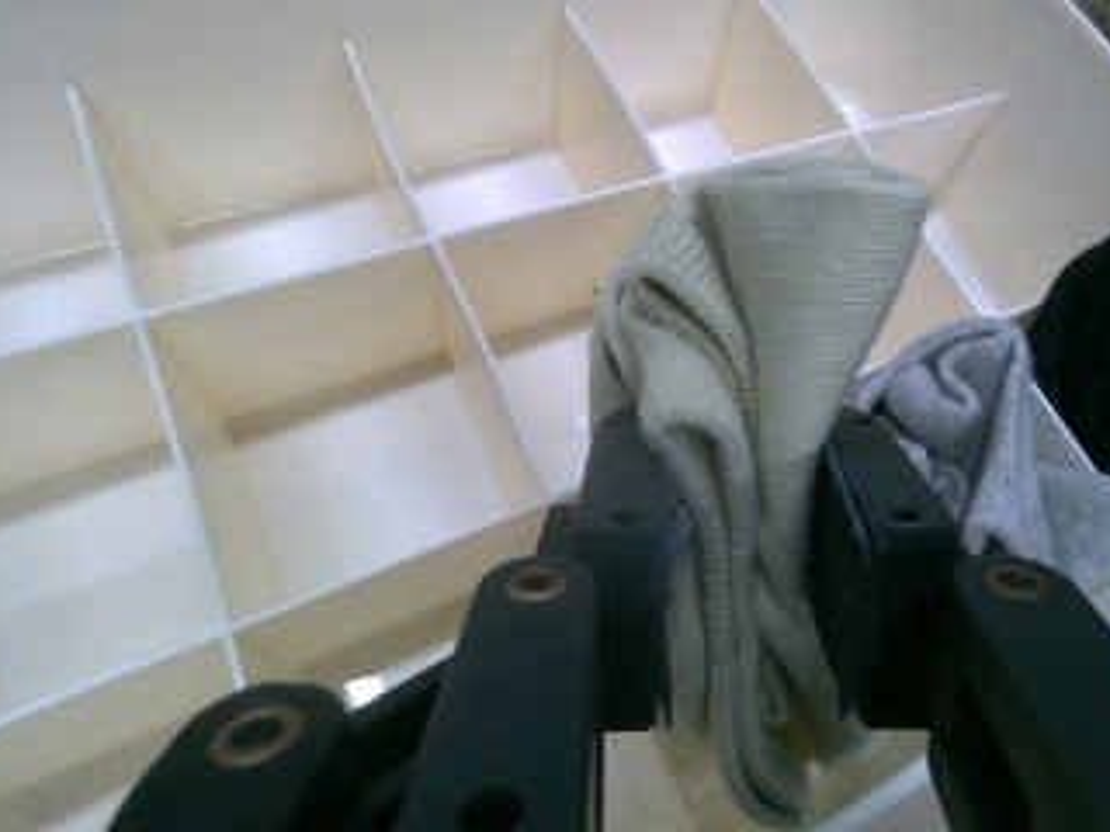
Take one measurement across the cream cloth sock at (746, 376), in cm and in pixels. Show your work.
Real size ≈ 7.0 cm
Opposite edges: (703, 735), (773, 160)
Apparent size = √((773 − 703)² + (735 − 160)²) = 579 px
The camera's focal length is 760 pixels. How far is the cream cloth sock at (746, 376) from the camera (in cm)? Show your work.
Depth = focal length × real size ÷ apparent size = 760 × 7.0 ÷ 579 = 9.2 cm
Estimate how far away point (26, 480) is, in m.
0.167
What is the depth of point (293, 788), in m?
0.050
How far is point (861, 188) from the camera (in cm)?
8.4
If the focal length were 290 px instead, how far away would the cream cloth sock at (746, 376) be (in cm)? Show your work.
Depth = focal length × real size ÷ apparent size = 290 × 7.0 ÷ 579 = 3.5 cm
